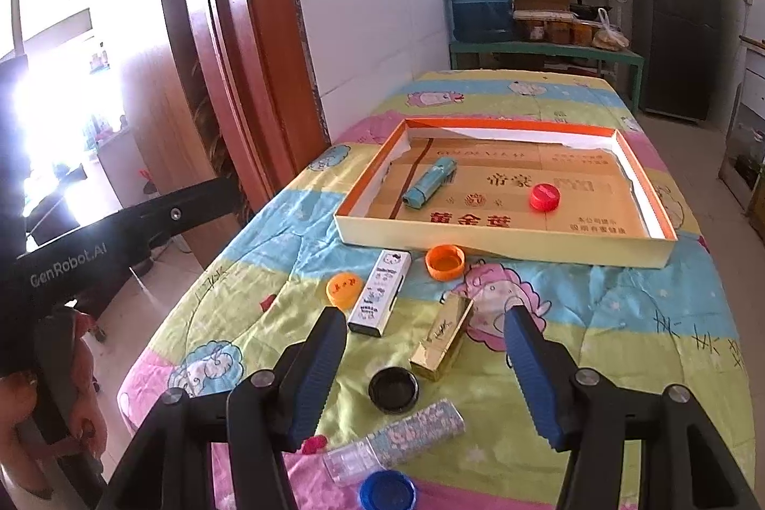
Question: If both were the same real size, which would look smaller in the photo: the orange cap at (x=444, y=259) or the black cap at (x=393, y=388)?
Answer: The orange cap

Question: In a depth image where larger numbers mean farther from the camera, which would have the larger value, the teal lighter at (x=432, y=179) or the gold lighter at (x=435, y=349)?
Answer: The teal lighter

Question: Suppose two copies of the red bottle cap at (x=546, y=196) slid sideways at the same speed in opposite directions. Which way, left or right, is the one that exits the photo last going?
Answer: Left

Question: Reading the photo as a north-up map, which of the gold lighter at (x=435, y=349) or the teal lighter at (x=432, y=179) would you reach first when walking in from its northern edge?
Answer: The teal lighter

